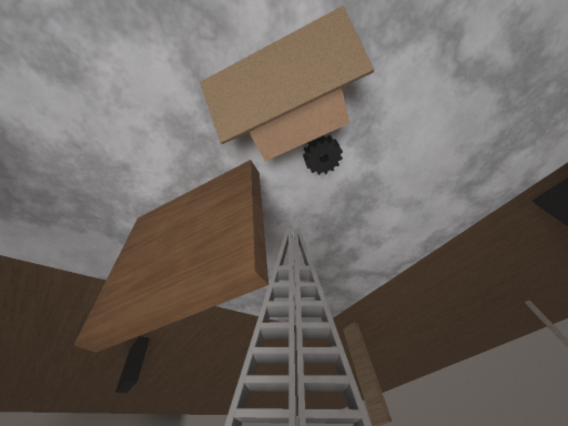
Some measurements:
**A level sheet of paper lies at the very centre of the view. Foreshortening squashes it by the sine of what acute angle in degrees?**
49

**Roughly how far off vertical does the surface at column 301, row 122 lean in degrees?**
90

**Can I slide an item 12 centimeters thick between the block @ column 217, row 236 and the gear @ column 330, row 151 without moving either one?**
no

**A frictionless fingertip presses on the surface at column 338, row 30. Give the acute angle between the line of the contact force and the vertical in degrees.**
49

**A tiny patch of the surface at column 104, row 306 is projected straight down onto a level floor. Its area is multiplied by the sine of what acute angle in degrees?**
0

